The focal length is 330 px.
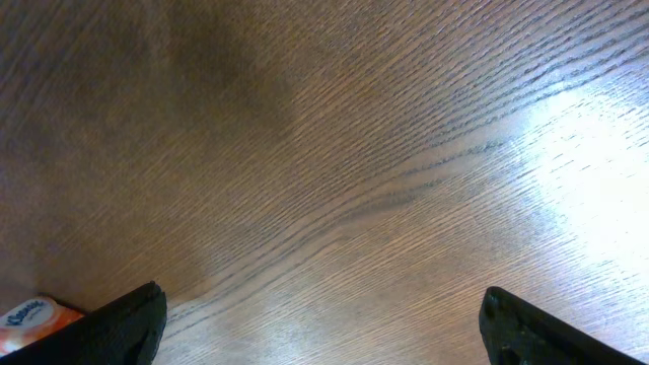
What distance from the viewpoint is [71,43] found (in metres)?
0.16

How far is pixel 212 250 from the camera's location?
0.21 metres

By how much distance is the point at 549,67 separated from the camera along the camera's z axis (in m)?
0.14

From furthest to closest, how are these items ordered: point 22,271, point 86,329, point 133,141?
point 22,271, point 133,141, point 86,329

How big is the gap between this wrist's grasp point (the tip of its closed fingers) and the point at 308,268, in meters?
0.12

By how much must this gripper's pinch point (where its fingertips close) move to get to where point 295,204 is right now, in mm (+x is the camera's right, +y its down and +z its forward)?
(-15, -22, 94)

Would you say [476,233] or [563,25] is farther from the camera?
[476,233]

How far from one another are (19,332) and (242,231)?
0.560ft

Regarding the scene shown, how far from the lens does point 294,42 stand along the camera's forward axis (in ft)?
0.49

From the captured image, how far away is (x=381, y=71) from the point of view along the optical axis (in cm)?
15.2

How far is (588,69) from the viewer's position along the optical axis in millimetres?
144

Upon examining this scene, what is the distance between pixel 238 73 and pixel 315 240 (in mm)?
103

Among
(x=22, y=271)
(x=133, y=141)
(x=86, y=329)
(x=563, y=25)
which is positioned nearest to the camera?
(x=86, y=329)

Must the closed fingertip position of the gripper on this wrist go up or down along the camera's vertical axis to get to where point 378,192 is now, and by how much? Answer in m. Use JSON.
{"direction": "up", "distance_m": 0.029}

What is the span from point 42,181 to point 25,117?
41 millimetres

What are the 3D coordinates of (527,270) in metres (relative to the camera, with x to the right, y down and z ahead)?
(0.123, 0.053, 0.195)

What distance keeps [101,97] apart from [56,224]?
0.10 m

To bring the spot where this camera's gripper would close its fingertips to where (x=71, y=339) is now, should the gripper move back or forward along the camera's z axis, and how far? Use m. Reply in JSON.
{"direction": "back", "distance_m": 0.033}

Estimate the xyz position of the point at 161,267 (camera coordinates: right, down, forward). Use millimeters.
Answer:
(-108, 58, 221)

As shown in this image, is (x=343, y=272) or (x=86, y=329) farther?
(x=343, y=272)

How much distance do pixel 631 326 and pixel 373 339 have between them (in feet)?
0.53

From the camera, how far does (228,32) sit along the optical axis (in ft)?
0.49

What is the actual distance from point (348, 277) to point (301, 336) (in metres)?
0.07

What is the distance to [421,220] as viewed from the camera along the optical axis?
0.19 m

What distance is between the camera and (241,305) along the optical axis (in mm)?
230

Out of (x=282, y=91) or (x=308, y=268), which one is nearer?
(x=282, y=91)

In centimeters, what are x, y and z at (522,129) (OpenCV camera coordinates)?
(9.7, -2.5, 15.8)
